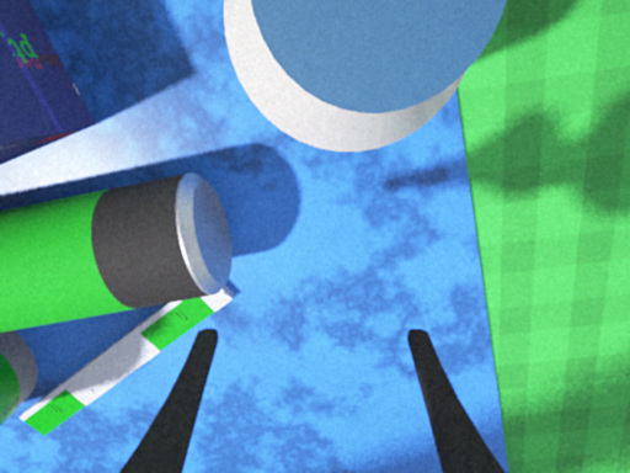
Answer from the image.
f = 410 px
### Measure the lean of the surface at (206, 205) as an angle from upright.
0°.

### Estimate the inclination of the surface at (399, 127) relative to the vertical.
27°.

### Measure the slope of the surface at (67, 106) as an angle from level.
90°.

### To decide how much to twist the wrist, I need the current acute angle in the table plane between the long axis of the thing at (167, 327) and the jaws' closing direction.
38°.

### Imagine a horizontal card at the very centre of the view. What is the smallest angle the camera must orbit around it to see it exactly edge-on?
69°.

